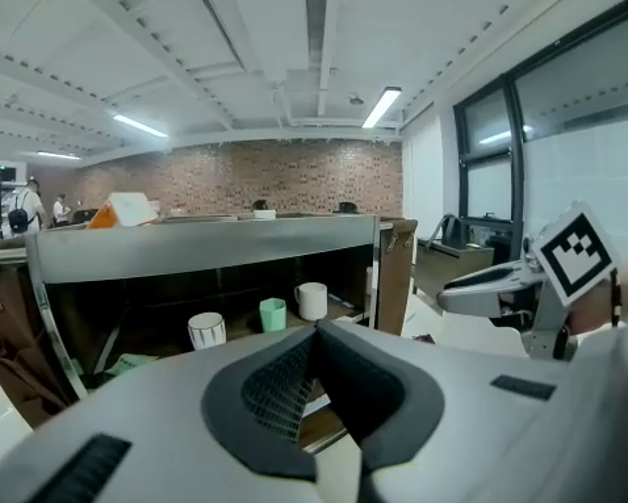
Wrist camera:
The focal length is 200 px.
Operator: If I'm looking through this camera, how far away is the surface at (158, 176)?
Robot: 3.3 metres
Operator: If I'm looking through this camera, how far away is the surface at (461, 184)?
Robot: 2.4 metres
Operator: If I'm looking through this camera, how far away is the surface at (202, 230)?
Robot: 0.3 metres
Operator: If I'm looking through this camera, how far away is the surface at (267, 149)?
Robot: 3.4 metres
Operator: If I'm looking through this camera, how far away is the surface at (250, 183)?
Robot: 3.5 metres
